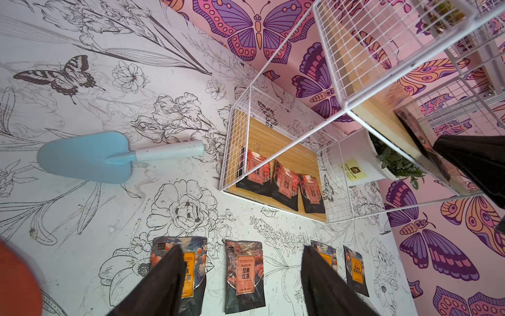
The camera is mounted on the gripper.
(1) Tell me the along-axis distance from the gripper's tips to the bottom board at pixel x=295, y=158.
a) 0.345 metres b) 0.624 metres
Solution: a
(2) Find the left/right offset of the bottom board at pixel x=295, y=158 relative to the tips of the gripper.
a) right: 0.134 metres b) left: 0.134 metres
Solution: a
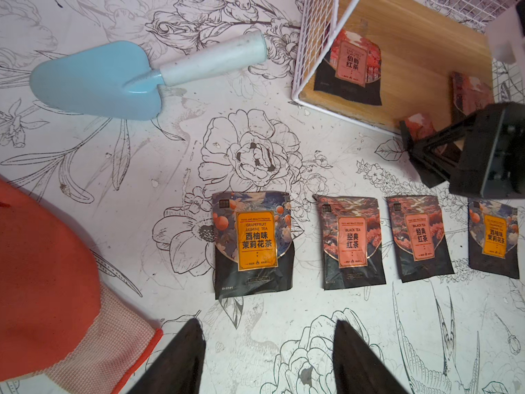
(3) Tell me the along-axis distance from the gripper's tips to the blue plastic trowel at pixel x=100, y=80.
a) 0.294 metres b) 0.163 metres c) 0.534 metres
Solution: b
(4) Find the left/right offset of the orange rubber glove at pixel x=15, y=271 relative to the tips of the gripper.
a) left: 0.181 metres b) right: 0.181 metres
Solution: a
